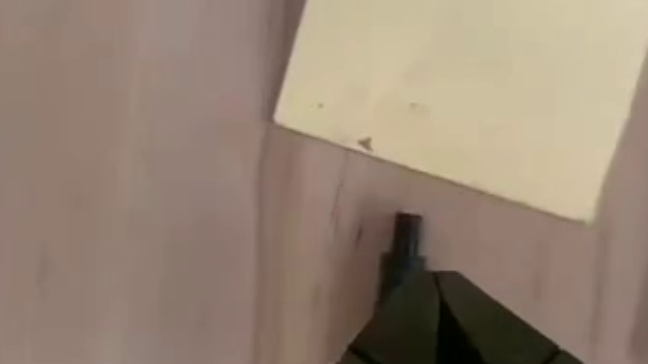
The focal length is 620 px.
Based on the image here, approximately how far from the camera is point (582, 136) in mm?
137

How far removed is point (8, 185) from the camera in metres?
0.153

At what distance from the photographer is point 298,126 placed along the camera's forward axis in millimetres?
146

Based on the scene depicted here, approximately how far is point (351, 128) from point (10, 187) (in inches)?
3.23

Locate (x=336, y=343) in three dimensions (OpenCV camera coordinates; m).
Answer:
(0.003, 0.037, 0.142)

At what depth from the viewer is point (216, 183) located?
0.486ft

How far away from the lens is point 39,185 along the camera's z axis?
6.00 inches

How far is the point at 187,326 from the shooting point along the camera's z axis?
146 millimetres

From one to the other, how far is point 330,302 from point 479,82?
0.061m

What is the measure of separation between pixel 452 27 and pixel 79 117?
90mm

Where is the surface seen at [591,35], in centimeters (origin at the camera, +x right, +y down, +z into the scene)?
(6.1, -3.3, 13.6)

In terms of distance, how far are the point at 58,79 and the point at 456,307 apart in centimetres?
11.5

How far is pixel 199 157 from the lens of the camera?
0.149m

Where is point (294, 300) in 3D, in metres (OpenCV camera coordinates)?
(-0.006, 0.027, 0.144)

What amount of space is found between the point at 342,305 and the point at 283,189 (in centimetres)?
3.0

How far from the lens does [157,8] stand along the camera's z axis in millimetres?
153

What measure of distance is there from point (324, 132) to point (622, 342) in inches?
3.31

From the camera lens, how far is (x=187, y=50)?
0.496ft
